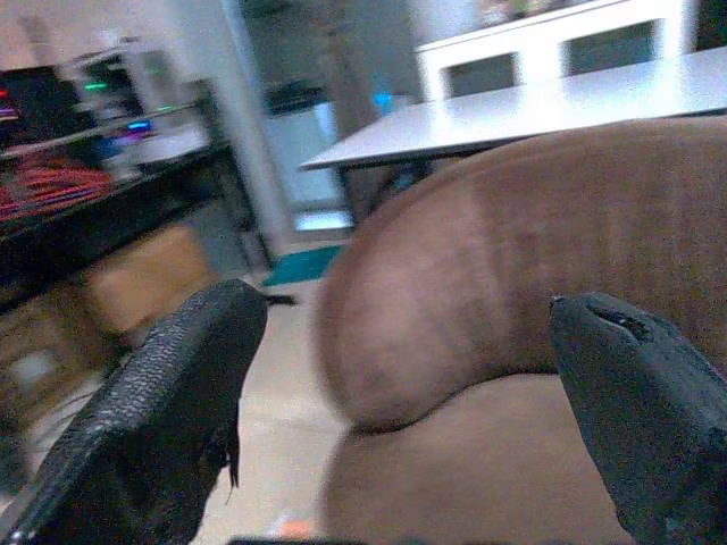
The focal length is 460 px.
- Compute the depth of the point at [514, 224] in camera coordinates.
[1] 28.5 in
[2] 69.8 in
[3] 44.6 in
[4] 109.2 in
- 1
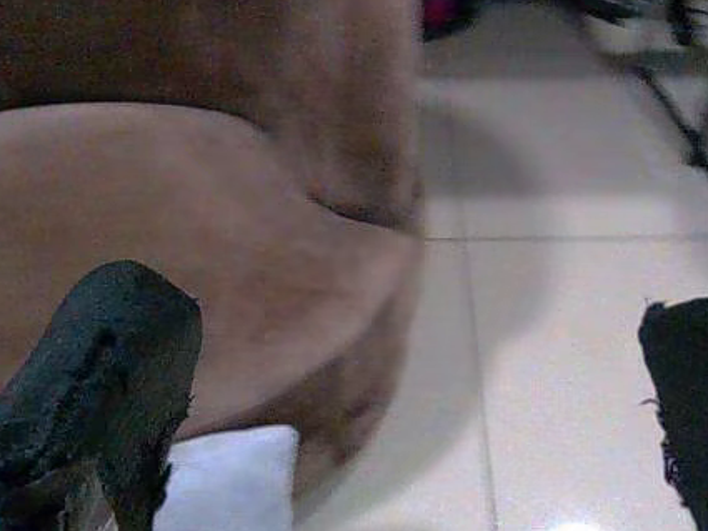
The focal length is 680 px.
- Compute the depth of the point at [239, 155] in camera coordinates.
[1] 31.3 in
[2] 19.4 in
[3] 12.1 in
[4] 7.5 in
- 1
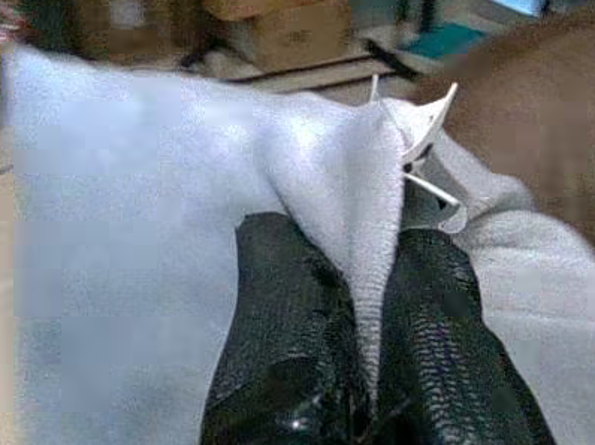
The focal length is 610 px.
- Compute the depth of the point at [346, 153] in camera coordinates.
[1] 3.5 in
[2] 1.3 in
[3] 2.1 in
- 1
